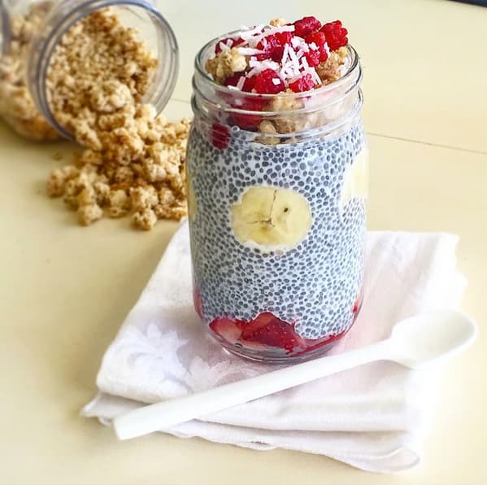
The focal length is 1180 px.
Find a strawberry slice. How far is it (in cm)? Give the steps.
Location: (271, 333)
Edge pixels: (243, 326), (303, 341)
Size in the image = √((303 - 243)² + (341 - 326)²) = 62 px
Actual size ≈ 2.7 cm
Depth = focal length × actual size / size in the image = 1180 × 2.7 / 62 = 51.4 cm
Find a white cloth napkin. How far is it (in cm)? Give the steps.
Location: (306, 411)
Edge pixels: (98, 375), (436, 369)
Size in the image = √((436 - 98)² + (375 - 369)²) = 338 px
Actual size ≈ 14.9 cm
Depth = focal length × actual size / size in the image = 1180 × 14.9 / 338 = 52.0 cm
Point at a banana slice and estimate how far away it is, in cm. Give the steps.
Location: (271, 218)
Edge pixels: (232, 218), (311, 218)
Size in the image = 311 - 232 = 79 px
Actual size ≈ 3.3 cm
Depth = focal length × actual size / size in the image = 1180 × 3.3 / 79 = 49.3 cm
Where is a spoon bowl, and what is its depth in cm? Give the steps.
Location: (431, 337)
Edge pixels: (393, 348), (475, 324)
Size in the image = √((475 - 393)² + (348 - 324)²) = 85 px
Actual size ≈ 3.8 cm
Depth = focal length × actual size / size in the image = 1180 × 3.8 / 85 = 52.8 cm
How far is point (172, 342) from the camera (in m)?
0.55
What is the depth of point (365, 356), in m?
0.52
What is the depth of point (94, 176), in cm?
68.1
